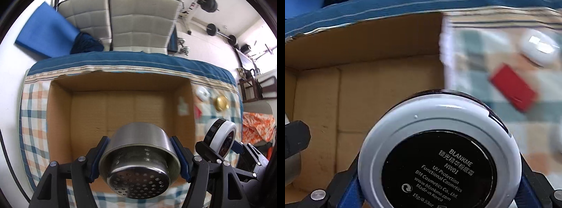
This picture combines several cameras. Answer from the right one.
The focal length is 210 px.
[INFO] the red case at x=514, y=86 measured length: 0.07 m
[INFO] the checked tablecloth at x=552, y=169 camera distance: 0.25 m
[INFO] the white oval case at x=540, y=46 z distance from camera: 0.27 m
